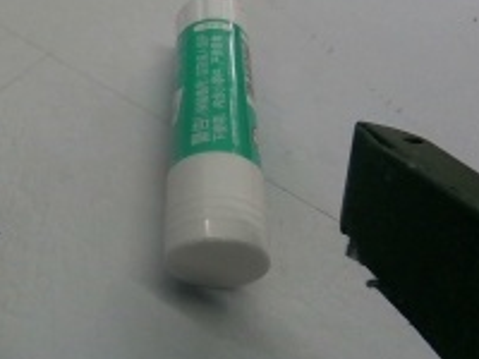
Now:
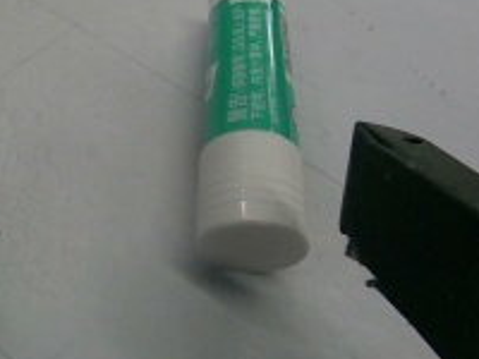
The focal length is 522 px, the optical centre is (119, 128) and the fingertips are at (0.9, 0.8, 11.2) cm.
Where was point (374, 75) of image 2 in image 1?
[334, 95]
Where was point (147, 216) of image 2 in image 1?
[118, 237]
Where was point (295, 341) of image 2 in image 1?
[262, 352]
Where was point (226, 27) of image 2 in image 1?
[191, 53]
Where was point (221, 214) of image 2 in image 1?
[187, 232]
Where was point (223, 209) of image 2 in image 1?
[189, 227]
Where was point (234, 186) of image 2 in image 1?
[198, 205]
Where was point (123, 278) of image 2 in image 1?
[95, 297]
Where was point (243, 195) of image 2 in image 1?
[207, 214]
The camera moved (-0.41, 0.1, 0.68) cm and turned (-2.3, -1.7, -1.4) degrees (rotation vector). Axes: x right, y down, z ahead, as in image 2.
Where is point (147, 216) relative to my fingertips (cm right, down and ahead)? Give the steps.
In image 1: (118, 237)
Lens distortion: small
Without the rotation = (118, 237) rotated by (2.3, 1.7, 1.4) degrees = (131, 215)
Disparity in x = 131 - 147 = -16 px
Pixels from centre = 131 - 119 = 12 px
Depth = (focal length · move right - pixels from centre · move ahead) / disparity = (522 · (-0.41) - 12 · 0.68) / (-16) = (-214.02 - 8.16) / (-16) = -222.18 / (-16) = 13.9 cm
Right of the camera = (x - centre x) · depth / focal length = (147 - 119) · 13.9 / 522 = 0.7 cm
Down from the camera = (y - centre y) · depth / focal length = (216 - 128) · 13.9 / 522 = 2.3 cm
Offset = (right, down, depth) - fingertips = (0.7, 2.3, 13.9) - (0.9, 0.8, 11.2) = (-0.2, 1.5, 2.7) cm
If I closed now, would that point be between the fingertips? no
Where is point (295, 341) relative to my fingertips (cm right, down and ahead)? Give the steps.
In image 1: (262, 352)
Lens distortion: small
Without the rotation = (262, 352) rotated by (2.3, 1.7, 1.4) degrees = (271, 333)
Disparity in x = 271 - 295 = -24 px
Pixels from centre = 271 - 119 = 152 px
Depth = (focal length · move right - pixels from centre · move ahead) / disparity = (522 · (-0.41) - 152 · 0.68) / (-24) = (-214.02 - 103.36) / (-24) = -317.38 / (-24) = 13.2 cm
Right of the camera = (x - centre x) · depth / focal length = (295 - 119) · 13.2 / 522 = 4.5 cm
Down from the camera = (y - centre y) · depth / focal length = (341 - 128) · 13.2 / 522 = 5.4 cm
Offset = (right, down, depth) - fingertips = (4.5, 5.4, 13.2) - (0.9, 0.8, 11.2) = (3.6, 4.6, 2.0) cm
If I closed now, would that point be between the fingertips? no
